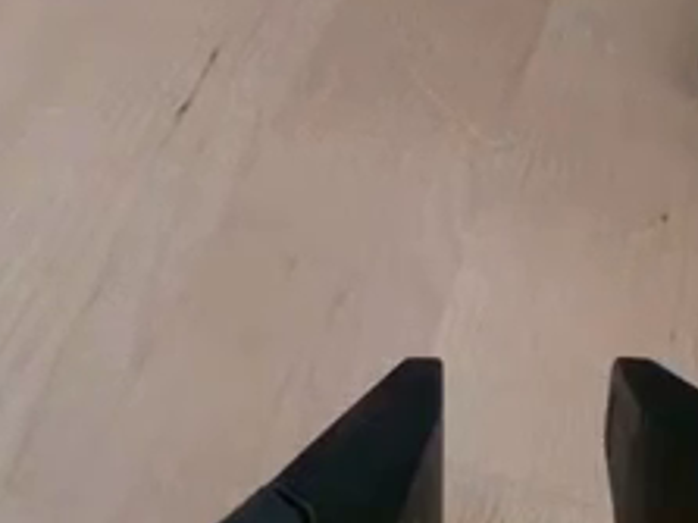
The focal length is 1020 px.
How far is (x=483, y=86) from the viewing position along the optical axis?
22.7cm

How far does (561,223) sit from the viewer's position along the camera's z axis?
0.672ft

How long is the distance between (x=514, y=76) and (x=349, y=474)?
0.551 feet

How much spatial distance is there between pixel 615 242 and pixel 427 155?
0.043 m

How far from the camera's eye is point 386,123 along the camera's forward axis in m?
0.219

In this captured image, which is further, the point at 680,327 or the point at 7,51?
the point at 7,51

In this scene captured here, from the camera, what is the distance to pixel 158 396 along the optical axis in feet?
0.587

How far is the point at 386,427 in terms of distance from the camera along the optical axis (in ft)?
0.280

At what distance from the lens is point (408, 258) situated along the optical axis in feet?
0.651

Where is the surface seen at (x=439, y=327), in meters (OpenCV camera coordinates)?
(0.017, 0.012, 0.189)

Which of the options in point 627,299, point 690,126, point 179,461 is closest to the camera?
point 179,461

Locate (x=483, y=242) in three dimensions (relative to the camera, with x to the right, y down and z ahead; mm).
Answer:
(27, -4, 201)

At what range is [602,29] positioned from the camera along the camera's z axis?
24.0cm

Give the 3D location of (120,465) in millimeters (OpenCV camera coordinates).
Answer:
(-38, 34, 171)

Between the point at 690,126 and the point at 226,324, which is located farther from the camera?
the point at 690,126

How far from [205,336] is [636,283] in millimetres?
84

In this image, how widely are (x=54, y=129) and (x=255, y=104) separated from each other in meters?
0.042

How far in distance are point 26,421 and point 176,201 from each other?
0.053 m

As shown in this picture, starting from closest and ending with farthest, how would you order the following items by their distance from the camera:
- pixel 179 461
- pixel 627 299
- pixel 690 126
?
pixel 179 461 < pixel 627 299 < pixel 690 126

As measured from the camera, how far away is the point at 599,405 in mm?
181

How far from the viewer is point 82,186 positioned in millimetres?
205

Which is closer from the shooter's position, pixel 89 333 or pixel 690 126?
pixel 89 333

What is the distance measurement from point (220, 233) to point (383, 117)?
4.6 centimetres
